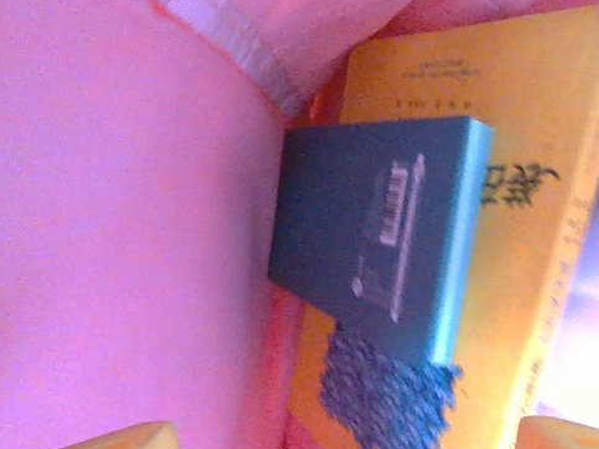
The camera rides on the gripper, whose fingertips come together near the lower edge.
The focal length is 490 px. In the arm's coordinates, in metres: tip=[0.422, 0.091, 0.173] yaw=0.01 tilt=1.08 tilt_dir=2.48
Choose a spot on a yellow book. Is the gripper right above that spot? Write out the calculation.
Yellow book: at (540, 182)
Where the gripper would land: (595, 396)
Gap right in the image ≈ -0.010 m
Gap up in the image ≈ 0.067 m
Image right, in the arm's axes = (cos(yaw), sin(yaw)) = (cos(0.01), sin(0.01)) = (1.000, 0.010)
Image up, in the arm's axes = (-sin(yaw), cos(yaw)) = (-0.010, 1.000)
Move = gap right · image right + gap up · image up = -0.010 · (1.000, 0.010) + 0.067 · (-0.010, 1.000) = (-0.011, 0.067) m
New position = tip + move = (0.422, 0.091) + (-0.011, 0.067) = (0.411, 0.158) m
Length of the move = √((-0.011)² + 0.067²) = 0.068 m
Lined up (within 0.02 m)? 0.068 ≥ 0.02, so no
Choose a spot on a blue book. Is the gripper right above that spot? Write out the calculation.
Blue book: at (377, 250)
Where the gripper would land: (595, 396)
Gap right in the image ≈ -0.075 m
Gap up in the image ≈ 0.053 m
Image right, in the arm's axes = (cos(yaw), sin(yaw)) = (cos(0.01), sin(0.01)) = (1.000, 0.010)
Image up, in the arm's axes = (-sin(yaw), cos(yaw)) = (-0.010, 1.000)
Move = gap right · image right + gap up · image up = -0.075 · (1.000, 0.010) + 0.053 · (-0.010, 1.000) = (-0.076, 0.052) m
New position = tip + move = (0.422, 0.091) + (-0.076, 0.052) = (0.346, 0.143) m
Length of the move = √((-0.076)² + 0.052²) = 0.092 m
Lined up (within 0.02 m)? 0.092 ≥ 0.02, so no
